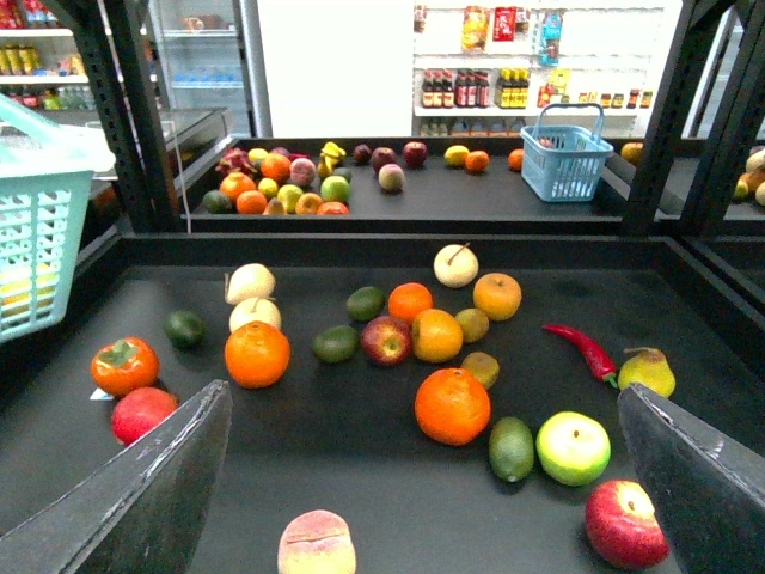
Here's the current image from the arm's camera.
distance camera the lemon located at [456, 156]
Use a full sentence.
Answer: The camera is separated from the lemon located at [456, 156] by 168 centimetres.
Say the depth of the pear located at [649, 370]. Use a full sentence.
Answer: From the lens, the pear located at [649, 370] is about 67 centimetres away.
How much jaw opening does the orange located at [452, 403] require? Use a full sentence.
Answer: The width across the orange located at [452, 403] works out to 9 centimetres.
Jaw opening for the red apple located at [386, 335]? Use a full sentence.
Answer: A gripper closing on the red apple located at [386, 335] needs an opening of about 8 centimetres.
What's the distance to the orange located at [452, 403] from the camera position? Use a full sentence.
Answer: From where the picture was taken, the orange located at [452, 403] is about 59 centimetres away.
